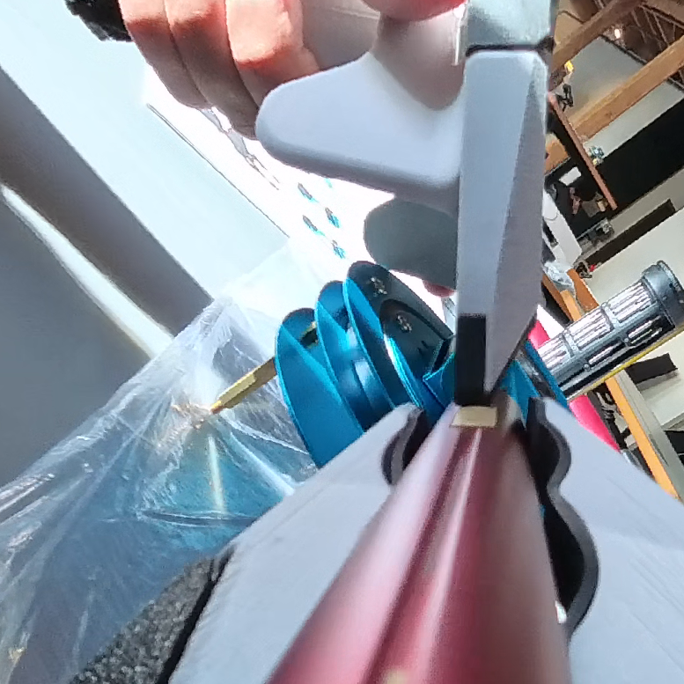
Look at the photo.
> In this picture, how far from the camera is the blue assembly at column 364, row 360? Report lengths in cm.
20
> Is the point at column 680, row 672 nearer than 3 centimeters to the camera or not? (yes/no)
no
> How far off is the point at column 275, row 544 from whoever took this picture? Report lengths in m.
0.10
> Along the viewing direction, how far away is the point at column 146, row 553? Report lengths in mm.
195
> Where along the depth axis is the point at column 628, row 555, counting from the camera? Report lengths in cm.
8
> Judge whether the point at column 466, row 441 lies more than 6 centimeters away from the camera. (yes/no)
yes
